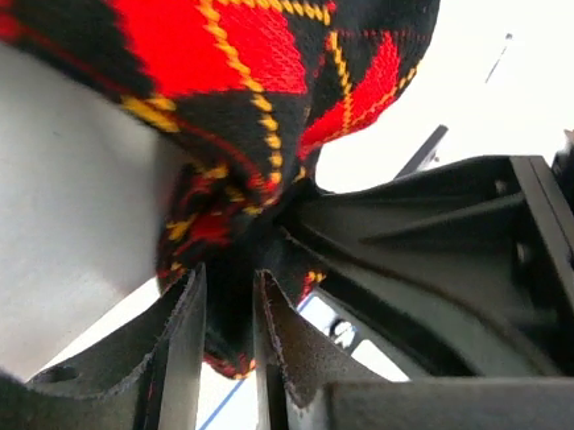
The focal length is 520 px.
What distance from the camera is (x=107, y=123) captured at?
0.088 m

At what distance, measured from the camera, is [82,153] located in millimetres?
87

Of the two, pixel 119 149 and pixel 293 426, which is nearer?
pixel 293 426

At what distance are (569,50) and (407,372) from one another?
0.569 metres

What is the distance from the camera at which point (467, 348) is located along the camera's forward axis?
14.1 cm

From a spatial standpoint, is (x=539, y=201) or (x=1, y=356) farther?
(x=539, y=201)

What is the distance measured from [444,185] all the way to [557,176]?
0.109 ft

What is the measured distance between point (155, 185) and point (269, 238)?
0.060m

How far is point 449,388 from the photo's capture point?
3.4 cm

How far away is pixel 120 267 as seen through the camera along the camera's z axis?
124 mm

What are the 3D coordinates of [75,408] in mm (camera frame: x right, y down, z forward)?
(-18, 16, 42)

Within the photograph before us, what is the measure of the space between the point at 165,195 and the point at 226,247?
0.035 metres

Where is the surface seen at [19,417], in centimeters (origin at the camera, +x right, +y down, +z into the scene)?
(-2.0, 1.5, 3.7)

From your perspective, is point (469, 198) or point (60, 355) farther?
point (469, 198)

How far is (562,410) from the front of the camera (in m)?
0.033

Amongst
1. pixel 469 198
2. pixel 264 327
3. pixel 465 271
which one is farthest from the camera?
pixel 469 198

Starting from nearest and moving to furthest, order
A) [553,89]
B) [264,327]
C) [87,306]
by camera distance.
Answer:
[264,327] < [87,306] < [553,89]

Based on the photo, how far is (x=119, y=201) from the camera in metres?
0.106

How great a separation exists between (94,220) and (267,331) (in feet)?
0.135

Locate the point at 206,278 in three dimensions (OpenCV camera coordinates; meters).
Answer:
(-0.025, 0.019, 0.156)

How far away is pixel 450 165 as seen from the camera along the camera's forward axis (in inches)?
6.83

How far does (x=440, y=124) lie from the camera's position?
0.526 m
